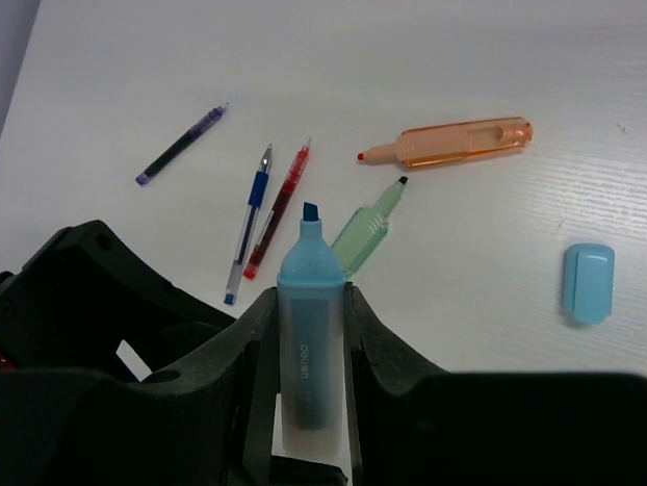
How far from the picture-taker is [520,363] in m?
0.246

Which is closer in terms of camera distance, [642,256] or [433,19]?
[642,256]

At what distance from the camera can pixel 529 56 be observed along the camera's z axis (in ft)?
0.886

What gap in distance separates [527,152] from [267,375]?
0.232 meters

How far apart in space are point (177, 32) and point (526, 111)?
34.6 centimetres

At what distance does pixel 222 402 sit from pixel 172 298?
11.4 centimetres

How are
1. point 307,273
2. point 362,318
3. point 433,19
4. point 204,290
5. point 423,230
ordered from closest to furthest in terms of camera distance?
1. point 362,318
2. point 307,273
3. point 423,230
4. point 433,19
5. point 204,290

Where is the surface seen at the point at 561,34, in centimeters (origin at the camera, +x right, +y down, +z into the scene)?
(15.5, -13.6, 26.4)

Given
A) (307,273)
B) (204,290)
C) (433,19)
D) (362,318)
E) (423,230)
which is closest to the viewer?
(362,318)

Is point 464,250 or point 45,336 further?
point 464,250

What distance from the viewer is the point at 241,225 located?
0.348 m

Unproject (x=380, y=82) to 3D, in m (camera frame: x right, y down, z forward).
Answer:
(0.043, -0.123, 0.314)

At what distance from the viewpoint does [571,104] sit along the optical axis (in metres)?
0.256

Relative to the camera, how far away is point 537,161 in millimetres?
259

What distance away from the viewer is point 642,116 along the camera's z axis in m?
0.239

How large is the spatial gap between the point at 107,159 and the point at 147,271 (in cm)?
32.1

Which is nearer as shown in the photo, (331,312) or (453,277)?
(331,312)

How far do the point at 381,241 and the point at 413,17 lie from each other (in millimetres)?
174

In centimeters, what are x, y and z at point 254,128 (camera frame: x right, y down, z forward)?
(-6.0, -9.9, 35.8)

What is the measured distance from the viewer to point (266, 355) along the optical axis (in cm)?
10.5

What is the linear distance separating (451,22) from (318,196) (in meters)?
0.160

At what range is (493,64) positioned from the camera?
11.01 inches

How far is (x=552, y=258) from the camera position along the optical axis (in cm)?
24.7
